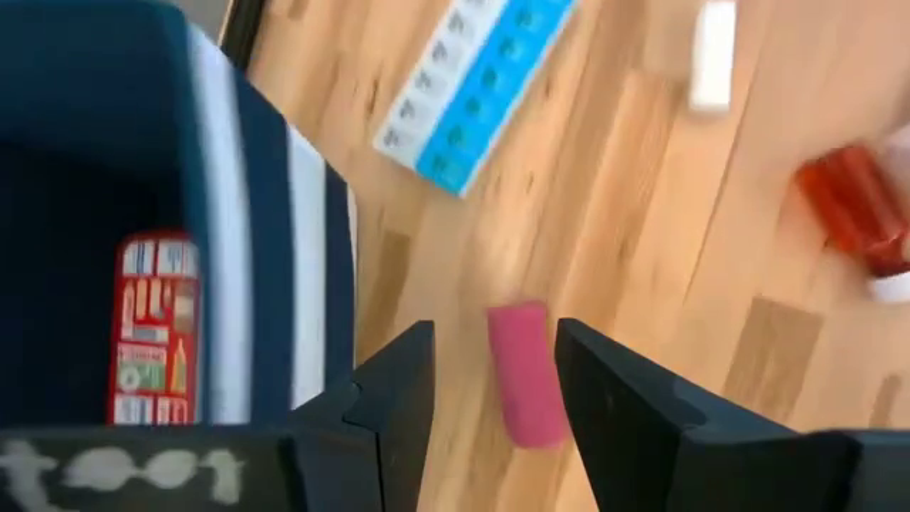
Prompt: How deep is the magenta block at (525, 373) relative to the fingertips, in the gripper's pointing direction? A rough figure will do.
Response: 19 centimetres

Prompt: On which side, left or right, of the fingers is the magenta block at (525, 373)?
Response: Right

